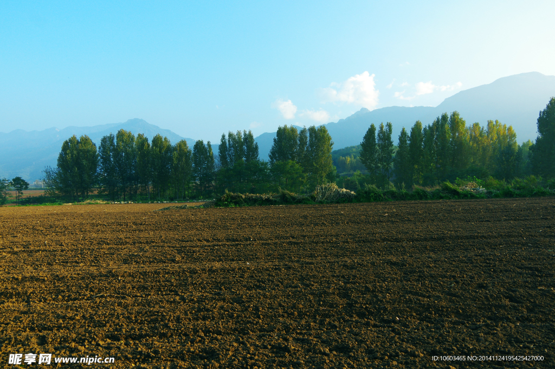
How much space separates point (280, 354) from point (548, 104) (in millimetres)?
63516

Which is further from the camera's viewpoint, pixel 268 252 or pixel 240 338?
pixel 268 252

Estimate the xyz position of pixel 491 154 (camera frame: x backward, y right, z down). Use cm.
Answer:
(-5425, 4398, -612)

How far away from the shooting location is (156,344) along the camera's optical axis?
3.10 meters

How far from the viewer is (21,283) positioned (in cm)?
486

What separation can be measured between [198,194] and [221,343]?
58.4 meters

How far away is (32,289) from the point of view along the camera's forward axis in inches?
180

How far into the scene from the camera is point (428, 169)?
50156 mm

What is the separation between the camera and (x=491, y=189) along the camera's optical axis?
19.4 m

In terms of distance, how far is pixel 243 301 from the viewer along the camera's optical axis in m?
3.98

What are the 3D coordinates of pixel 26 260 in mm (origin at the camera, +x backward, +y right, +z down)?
(-6105, -5801, 1752)

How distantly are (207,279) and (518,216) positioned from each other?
37.2 feet

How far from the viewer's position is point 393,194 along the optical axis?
17625 millimetres

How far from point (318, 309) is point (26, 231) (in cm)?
1080

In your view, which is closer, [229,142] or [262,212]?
[262,212]

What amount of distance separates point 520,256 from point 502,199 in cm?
1322

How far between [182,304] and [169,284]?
0.87m

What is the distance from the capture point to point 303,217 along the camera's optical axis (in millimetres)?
11164

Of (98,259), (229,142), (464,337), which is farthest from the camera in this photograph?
(229,142)

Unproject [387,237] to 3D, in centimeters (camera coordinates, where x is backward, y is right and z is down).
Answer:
(-743, 310, 148)

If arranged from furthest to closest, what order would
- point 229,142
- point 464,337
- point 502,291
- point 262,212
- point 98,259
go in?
point 229,142 → point 262,212 → point 98,259 → point 502,291 → point 464,337

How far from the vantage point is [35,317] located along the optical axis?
3674 millimetres

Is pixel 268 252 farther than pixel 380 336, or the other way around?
pixel 268 252
